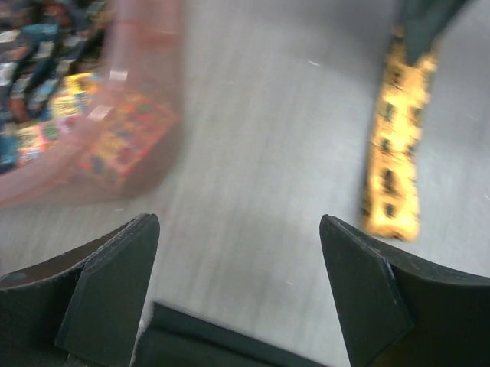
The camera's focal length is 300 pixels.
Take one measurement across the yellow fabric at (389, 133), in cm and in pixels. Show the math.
Physical size ≈ 4.4 cm
Edge pixels: (373, 132), (419, 137)
Size in pixels = √((419 - 373)² + (137 - 132)²) = 46 px
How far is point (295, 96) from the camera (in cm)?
30.5
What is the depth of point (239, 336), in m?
0.262
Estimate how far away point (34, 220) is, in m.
0.317
